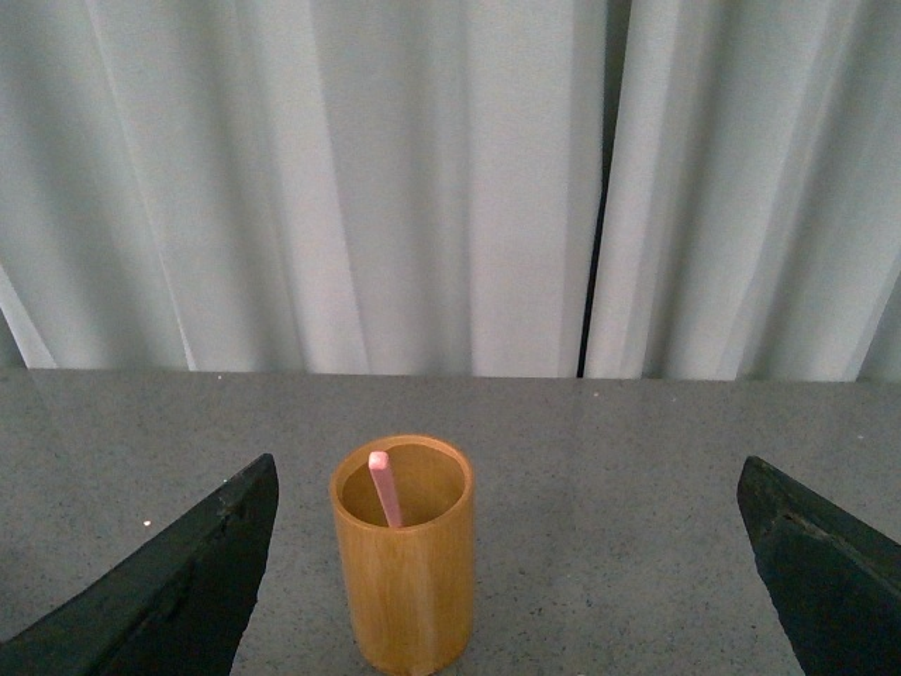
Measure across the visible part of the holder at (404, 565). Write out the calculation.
Real span ~ 7.5 cm
Edges: (341, 554), (473, 554)
Apparent span = 473 - 341 = 132 px
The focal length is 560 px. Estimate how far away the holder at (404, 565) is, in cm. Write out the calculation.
Depth = focal length * real span / apparent span = 560 * 7.5 / 132 = 31.8 cm
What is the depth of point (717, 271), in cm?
58.5
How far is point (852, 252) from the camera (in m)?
0.565
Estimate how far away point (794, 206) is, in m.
0.547
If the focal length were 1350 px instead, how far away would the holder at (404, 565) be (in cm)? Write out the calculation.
Depth = focal length * real span / apparent span = 1350 * 7.5 / 132 = 76.7 cm
